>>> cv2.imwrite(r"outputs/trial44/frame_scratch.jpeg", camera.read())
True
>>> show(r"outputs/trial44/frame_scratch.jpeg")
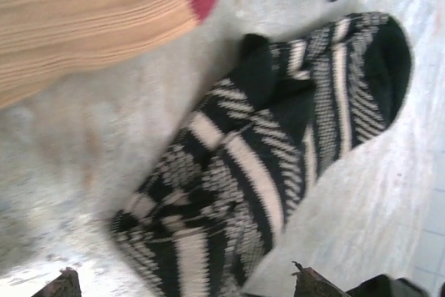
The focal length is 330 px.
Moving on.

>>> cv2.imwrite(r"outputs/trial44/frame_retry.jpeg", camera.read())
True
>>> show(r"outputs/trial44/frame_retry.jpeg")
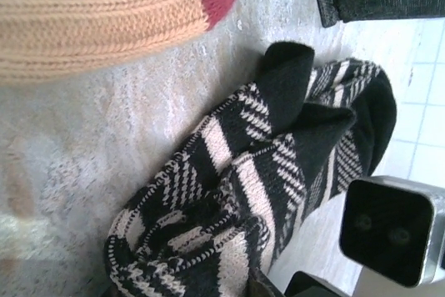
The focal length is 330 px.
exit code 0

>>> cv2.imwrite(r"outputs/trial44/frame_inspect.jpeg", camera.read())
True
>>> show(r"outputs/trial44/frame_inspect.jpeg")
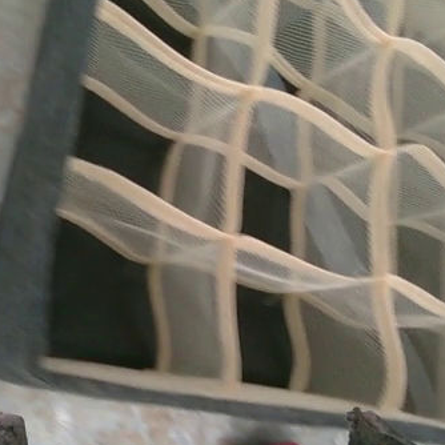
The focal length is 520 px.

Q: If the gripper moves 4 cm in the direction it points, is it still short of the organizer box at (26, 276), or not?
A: Yes.
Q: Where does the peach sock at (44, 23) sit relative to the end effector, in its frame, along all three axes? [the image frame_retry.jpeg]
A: Left by 2 cm / up by 7 cm / back by 1 cm.
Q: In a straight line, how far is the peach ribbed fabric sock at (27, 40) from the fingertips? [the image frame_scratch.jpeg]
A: 8 cm.
